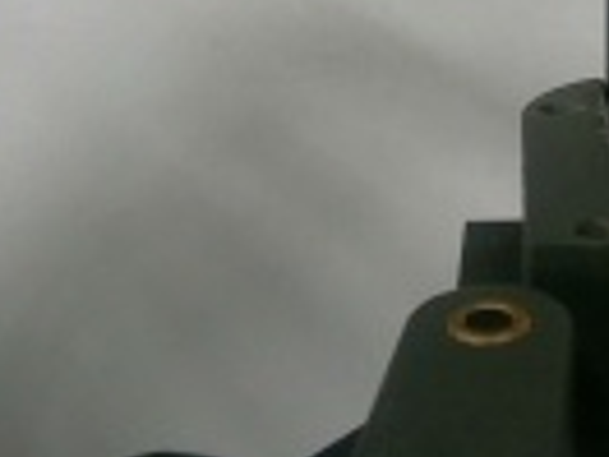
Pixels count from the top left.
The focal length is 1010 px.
<question>Tell me the distance from the viewpoint to point (565, 196). Tell me briefly.</question>
<answer>0.084 m.</answer>
<question>distance from point (565, 196) to point (2, 450)? Tell me briefly.</question>
<answer>Somewhere around 0.244 m.</answer>
<question>Report the depth value at point (339, 293). Tell me briefly.</question>
<answer>About 0.231 m.</answer>
<question>Give an estimate of the distance between point (339, 293) and point (325, 343). Tell me briefly.</question>
<answer>approx 0.012 m</answer>
<question>How far does the camera sit from point (343, 334)? Answer in a sentence.</question>
<answer>I'd estimate 0.226 m.</answer>
